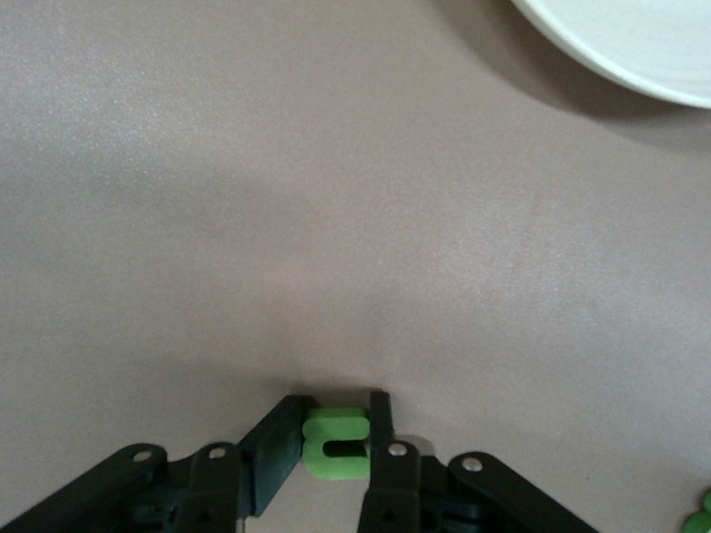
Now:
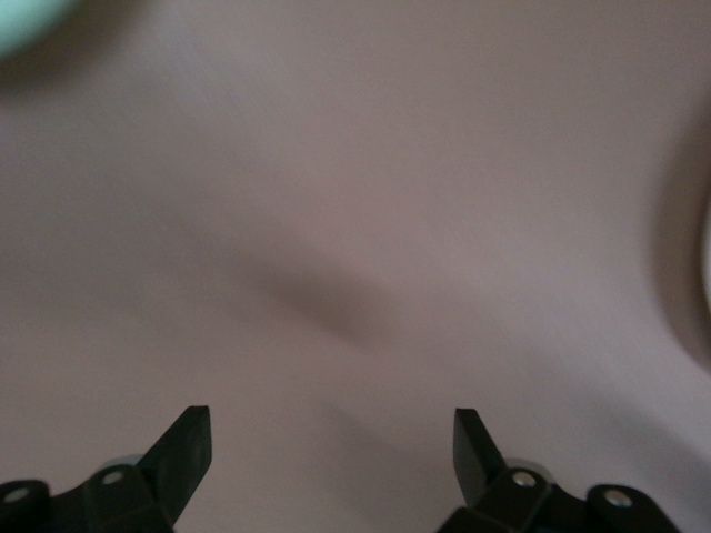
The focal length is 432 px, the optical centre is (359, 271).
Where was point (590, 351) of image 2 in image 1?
[371, 121]
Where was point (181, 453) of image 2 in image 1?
on the gripper
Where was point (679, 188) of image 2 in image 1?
out of view
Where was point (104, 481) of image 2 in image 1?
on the gripper
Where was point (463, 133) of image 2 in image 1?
out of view
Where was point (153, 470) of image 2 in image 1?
on the gripper
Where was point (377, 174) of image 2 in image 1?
out of view
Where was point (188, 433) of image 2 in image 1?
on the gripper
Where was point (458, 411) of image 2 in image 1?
on the gripper
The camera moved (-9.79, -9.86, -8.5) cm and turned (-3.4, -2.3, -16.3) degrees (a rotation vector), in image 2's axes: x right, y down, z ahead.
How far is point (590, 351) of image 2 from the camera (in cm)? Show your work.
Same point in image 1: (371, 121)
Lens distortion: small
Corrected for the turn = (371, 121) rotated by (3.4, 2.3, 16.3) degrees = (435, 104)
Shift in y = 104 - 351 = -247 px
Pixels from centre = 104 - 271 = -167 px
Depth = (focal length * move down - pixels from centre * move ahead) / shift = (432 * (-9.86) - (-167) * (-8.5)) / (-247) = (-4259.52 - 1419.5) / (-247) = -5679.02 / (-247) = 23.0 cm
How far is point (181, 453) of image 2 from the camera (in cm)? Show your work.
Same point in image 1: it moves with the camera, so can't triangulate
Depth by eye: about 12.7 cm
